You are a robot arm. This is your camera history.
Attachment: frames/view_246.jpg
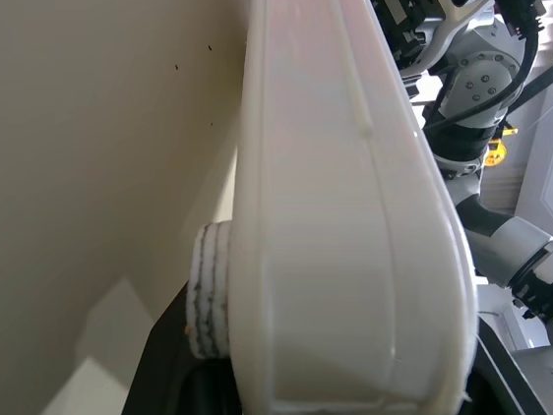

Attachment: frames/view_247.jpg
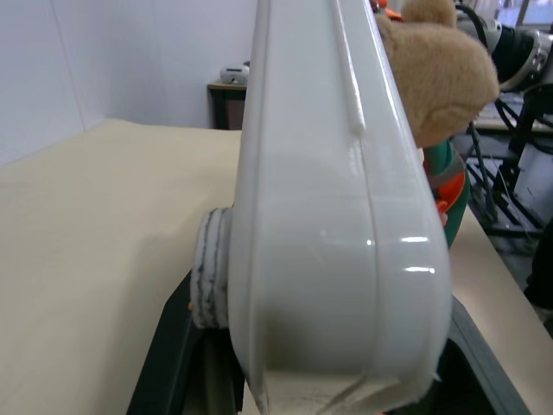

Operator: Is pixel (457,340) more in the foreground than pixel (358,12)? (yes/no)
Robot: Yes
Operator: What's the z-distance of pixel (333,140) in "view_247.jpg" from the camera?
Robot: 6.2 cm
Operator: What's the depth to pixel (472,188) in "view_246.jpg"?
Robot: 36.3 cm
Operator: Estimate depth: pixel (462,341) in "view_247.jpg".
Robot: 6.4 cm
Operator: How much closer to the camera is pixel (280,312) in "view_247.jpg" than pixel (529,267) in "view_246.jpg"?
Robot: 27.5 cm
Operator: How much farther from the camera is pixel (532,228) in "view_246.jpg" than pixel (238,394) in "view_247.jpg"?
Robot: 27.2 cm
